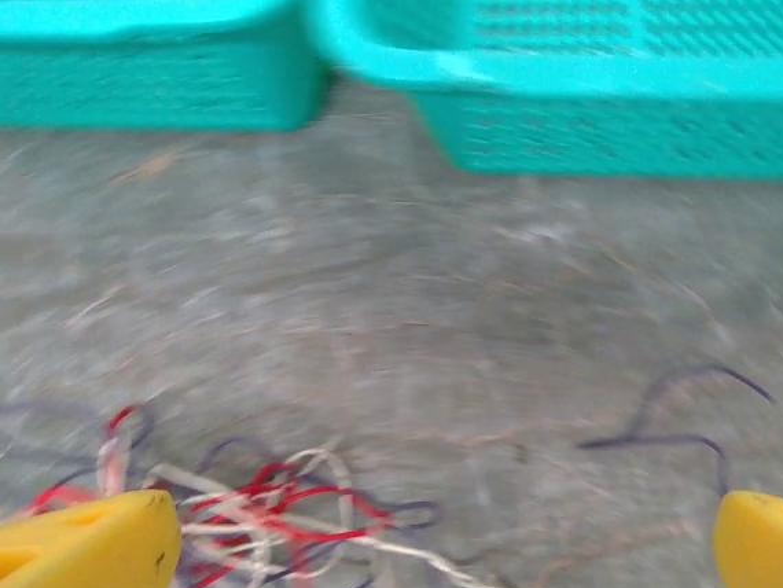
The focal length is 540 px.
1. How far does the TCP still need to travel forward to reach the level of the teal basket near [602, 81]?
9.8cm forward.
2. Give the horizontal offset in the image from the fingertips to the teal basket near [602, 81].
4.5cm right or so.
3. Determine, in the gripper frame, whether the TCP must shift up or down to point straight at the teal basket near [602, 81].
You'd move up.
